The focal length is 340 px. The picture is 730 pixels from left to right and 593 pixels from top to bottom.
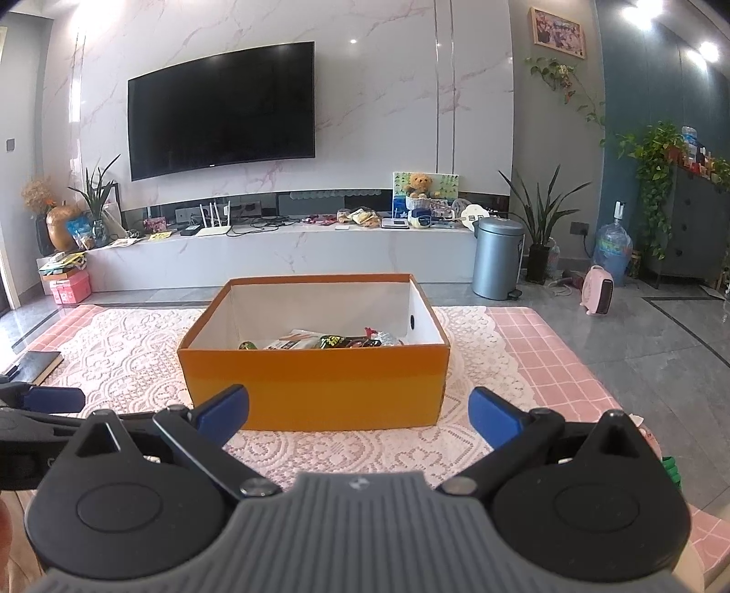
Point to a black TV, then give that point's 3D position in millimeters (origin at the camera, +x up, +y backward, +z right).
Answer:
(221,103), at (1141, -1561, -774)

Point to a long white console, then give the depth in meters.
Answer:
[292,256], 1.820 meters

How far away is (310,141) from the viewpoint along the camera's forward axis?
5.558ft

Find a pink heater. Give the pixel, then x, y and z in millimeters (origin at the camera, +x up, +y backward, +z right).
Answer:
[600, 297], at (49, -1452, 1244)

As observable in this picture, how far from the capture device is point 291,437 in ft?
1.25

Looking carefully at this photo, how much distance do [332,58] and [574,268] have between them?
211.4 cm

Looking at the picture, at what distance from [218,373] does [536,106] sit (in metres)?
2.31

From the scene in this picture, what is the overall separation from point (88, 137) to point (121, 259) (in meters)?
0.98

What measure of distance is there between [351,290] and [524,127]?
77.32 inches

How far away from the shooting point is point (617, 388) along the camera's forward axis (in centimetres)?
101.3

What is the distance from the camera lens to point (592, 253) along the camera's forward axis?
212.7 cm

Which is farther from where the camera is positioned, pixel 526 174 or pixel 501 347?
pixel 526 174

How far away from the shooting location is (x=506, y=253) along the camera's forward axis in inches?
63.17

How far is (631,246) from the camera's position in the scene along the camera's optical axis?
176.4cm

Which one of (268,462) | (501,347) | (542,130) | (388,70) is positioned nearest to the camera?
(268,462)

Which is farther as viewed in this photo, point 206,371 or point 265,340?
point 265,340

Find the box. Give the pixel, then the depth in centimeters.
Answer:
[315,392], 35.9 centimeters

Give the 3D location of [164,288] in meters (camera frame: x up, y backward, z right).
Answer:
(0.115, -1.863, -1.200)

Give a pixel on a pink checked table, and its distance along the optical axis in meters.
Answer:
(548, 356), 0.521 meters

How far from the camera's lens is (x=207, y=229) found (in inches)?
73.23

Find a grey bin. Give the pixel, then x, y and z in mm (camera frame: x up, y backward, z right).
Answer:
(497,258), at (245, -1628, 699)

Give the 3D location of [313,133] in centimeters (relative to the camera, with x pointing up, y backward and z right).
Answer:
(93.4, -167.4, -25.0)

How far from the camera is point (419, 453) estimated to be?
14.03 inches
